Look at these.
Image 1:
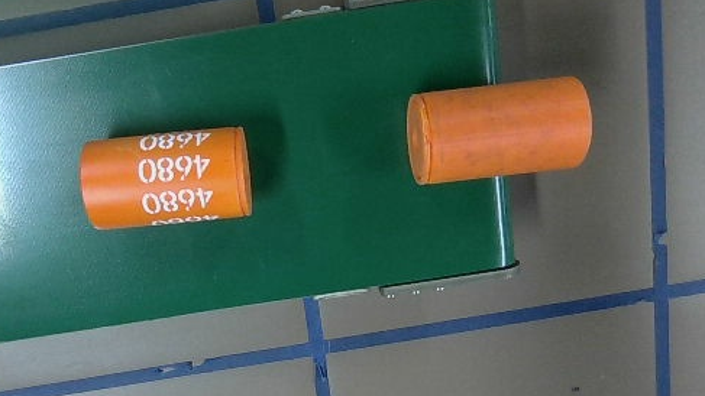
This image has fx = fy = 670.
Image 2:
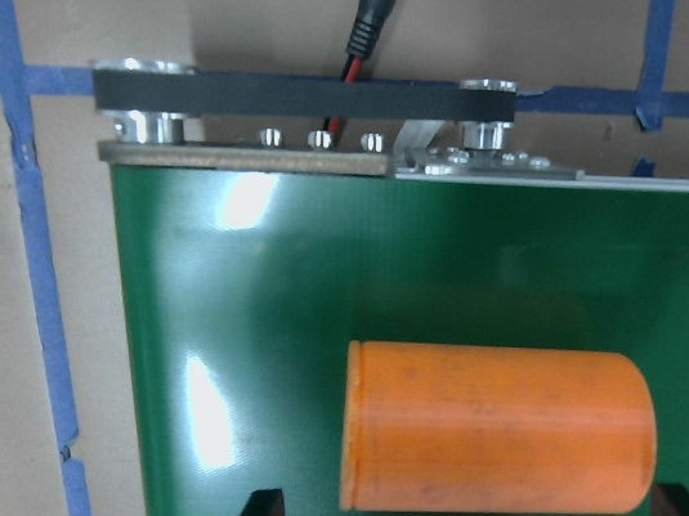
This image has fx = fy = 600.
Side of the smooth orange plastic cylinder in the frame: right.
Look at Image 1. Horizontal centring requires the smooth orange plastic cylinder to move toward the left.
